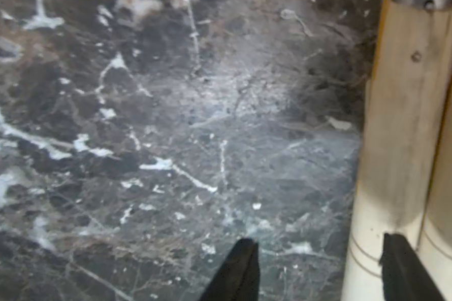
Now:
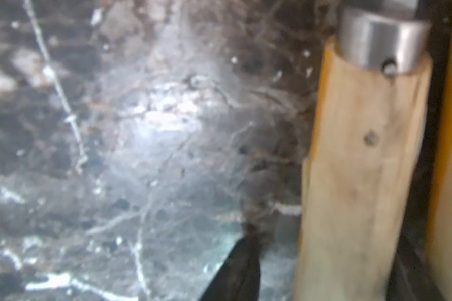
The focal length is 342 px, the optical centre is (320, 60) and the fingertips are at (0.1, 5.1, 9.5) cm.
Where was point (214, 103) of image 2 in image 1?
[295, 31]
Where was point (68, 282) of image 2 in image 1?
[170, 167]
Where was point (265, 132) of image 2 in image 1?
[329, 58]
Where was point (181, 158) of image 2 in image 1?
[266, 73]
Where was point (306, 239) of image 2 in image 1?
[367, 135]
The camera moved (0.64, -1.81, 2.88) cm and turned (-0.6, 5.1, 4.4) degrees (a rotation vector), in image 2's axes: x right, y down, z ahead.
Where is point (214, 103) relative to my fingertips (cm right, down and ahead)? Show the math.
Same point in image 1: (295, 31)
Lens distortion: small, but non-square pixels can throw off triangulation
Estimated depth ≈ 8.0 cm
Right of the camera = (x - centre x) · depth / focal length = (214 - 320) · 8.0 / 342 = -2.5 cm
Down from the camera = (y - centre y) · depth / focal length = (103 - 60) · 8.0 / 342 = 1.0 cm
From the fingertips = (right, down, depth) - fingertips = (-2.5, 1.0, 8.0) - (0.1, 5.1, 9.5) = (-2.6, -4.1, -1.5) cm
Would the fingertips close on that exact spot? no
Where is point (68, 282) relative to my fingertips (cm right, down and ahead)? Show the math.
Same point in image 1: (170, 167)
Lens distortion: small
Corrected for the turn = (170, 167) rotated by (0.6, -5.1, -4.4) degrees = (142, 180)
Disparity in y = 180 - 282 = -102 px
Pixels from centre = 180 - 60 = 120 px
Depth = (focal length · move down - pixels from centre · move ahead) / disparity = (342 · (-1.81) - 120 · 2.88) / (-102) = (-619.02 - 345.6) / (-102) = -964.62 / (-102) = 9.5 cm
Right of the camera ≈ -7.0 cm
Down from the camera ≈ 5.8 cm
From the fingertips = (right, down, depth) - fingertips = (-7.0, 5.8, 9.5) - (0.1, 5.1, 9.5) = (-7.1, 0.7, 0.0) cm
Would the fingertips close on that exact spot? no
